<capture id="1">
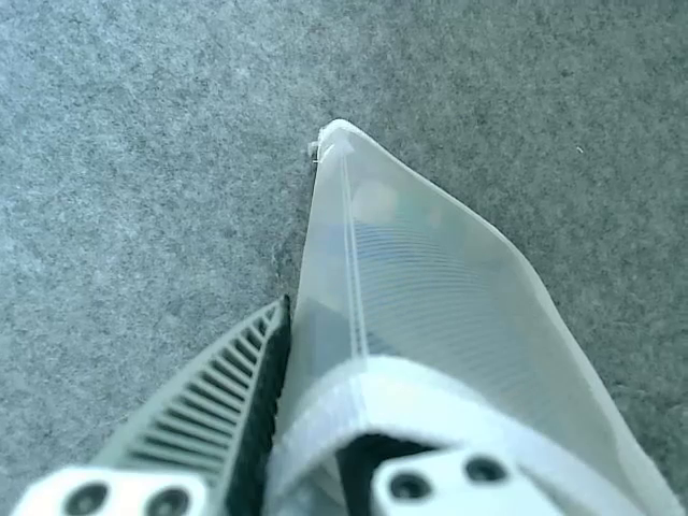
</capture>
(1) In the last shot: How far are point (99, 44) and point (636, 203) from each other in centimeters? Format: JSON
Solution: {"answer_cm": 30.4}
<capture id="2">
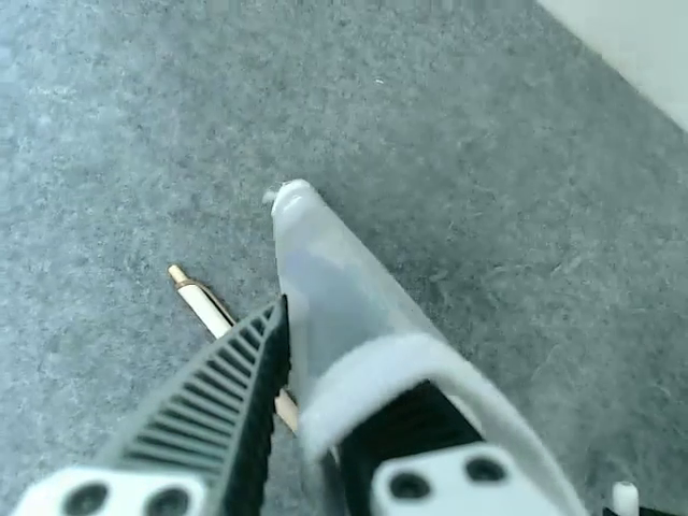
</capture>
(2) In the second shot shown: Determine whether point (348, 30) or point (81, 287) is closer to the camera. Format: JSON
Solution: {"answer": "point (81, 287)"}
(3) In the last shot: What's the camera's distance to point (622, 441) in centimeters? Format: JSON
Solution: {"answer_cm": 30.8}
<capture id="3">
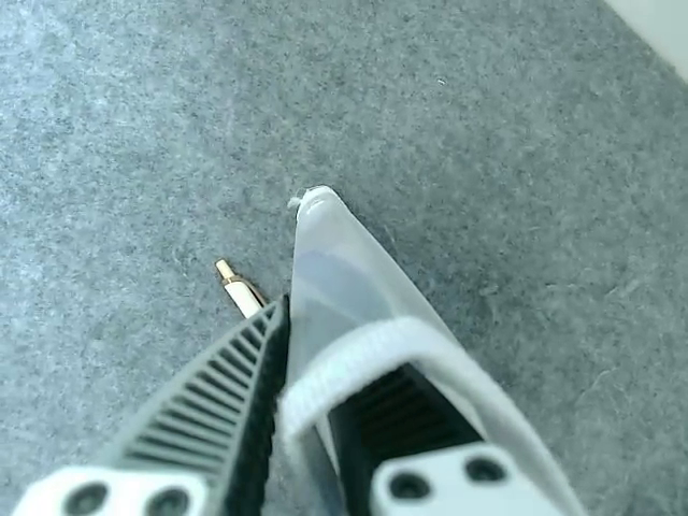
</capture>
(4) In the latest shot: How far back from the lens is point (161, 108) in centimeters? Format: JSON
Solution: {"answer_cm": 27.2}
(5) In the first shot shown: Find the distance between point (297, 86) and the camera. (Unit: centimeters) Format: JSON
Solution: {"answer_cm": 25.3}
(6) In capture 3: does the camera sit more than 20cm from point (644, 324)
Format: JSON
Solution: {"answer": true}
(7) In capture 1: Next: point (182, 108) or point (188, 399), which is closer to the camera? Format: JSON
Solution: {"answer": "point (188, 399)"}
